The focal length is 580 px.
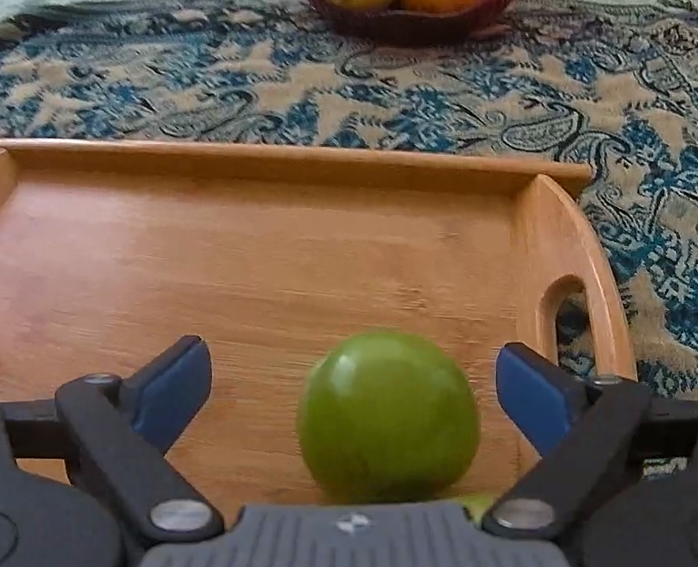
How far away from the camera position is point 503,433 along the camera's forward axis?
209mm

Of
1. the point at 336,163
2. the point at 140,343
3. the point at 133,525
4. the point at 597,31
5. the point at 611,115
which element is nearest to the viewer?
the point at 133,525

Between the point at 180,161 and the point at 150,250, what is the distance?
0.060m

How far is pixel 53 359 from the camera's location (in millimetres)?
241

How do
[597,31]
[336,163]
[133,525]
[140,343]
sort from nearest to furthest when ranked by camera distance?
1. [133,525]
2. [140,343]
3. [336,163]
4. [597,31]

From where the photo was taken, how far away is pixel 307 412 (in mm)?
176

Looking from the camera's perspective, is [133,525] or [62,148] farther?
[62,148]

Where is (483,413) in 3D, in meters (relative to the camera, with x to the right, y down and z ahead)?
(0.050, 0.050, 0.216)

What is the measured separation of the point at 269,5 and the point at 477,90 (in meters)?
0.227

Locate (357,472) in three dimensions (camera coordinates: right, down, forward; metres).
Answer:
(0.002, 0.055, 0.164)

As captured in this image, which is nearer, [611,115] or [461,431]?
[461,431]

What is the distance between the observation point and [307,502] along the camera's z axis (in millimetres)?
198

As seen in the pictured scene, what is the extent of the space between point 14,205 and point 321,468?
260 mm

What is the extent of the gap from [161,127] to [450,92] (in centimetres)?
19.9

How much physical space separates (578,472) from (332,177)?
0.253 meters

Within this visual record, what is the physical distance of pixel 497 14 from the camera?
0.438 metres

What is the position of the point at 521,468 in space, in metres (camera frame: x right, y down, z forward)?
(0.060, 0.067, 0.195)

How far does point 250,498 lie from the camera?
0.199 metres

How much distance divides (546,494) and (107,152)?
0.320 m

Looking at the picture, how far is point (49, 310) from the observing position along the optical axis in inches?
10.22

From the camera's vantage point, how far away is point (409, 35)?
43.4 centimetres

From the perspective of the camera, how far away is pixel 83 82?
0.425 metres

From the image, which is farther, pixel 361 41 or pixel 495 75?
pixel 361 41
